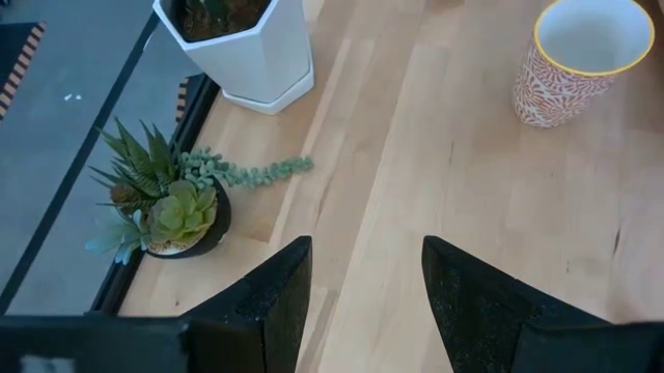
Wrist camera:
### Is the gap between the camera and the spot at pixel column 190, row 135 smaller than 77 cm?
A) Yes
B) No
A)

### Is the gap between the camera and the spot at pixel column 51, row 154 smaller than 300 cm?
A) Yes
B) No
A)

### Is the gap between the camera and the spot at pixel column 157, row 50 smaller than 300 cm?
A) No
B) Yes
B)

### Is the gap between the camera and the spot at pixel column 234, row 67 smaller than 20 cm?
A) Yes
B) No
B)

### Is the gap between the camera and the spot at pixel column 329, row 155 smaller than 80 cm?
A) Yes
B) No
A)

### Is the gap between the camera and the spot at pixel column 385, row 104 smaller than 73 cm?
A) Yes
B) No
A)

